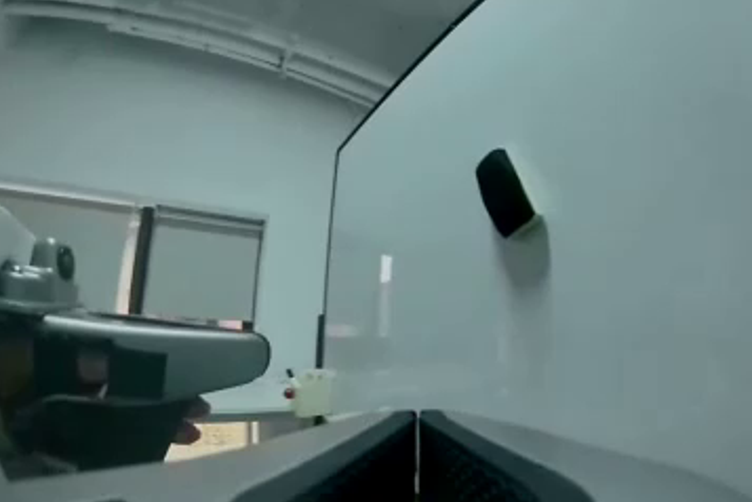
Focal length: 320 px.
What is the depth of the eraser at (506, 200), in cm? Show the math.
Real span ~ 9.8 cm
Edges: (485, 156), (520, 230)
Span in the image = sqrt((520 - 485)**2 + (230 - 156)**2) = 82 px
Distance from the camera = focal length * real span / span in the image = 320 * 9.8 / 82 = 38.2 cm
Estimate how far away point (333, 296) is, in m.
0.86
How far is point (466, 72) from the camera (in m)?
0.49
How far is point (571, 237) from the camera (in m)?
0.31
